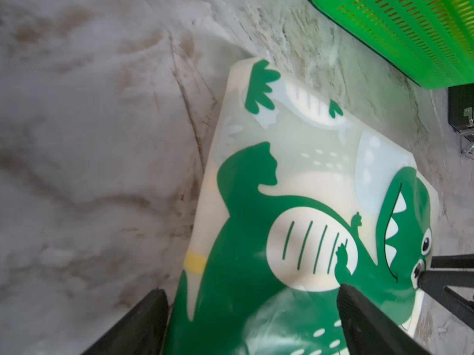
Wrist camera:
Input: In the wrist view, how should the gripper be shifted to sit in line with the green basket at pixel (453,42) in m? Tell me briefly.
Output: The offset is 0.187 m to the right and 0.114 m up.
Input: How far is it, along the gripper's heading, from the fingertips to the green basket at pixel (453,42) in m? Tell me briefly.
Output: About 0.160 m along the axis.
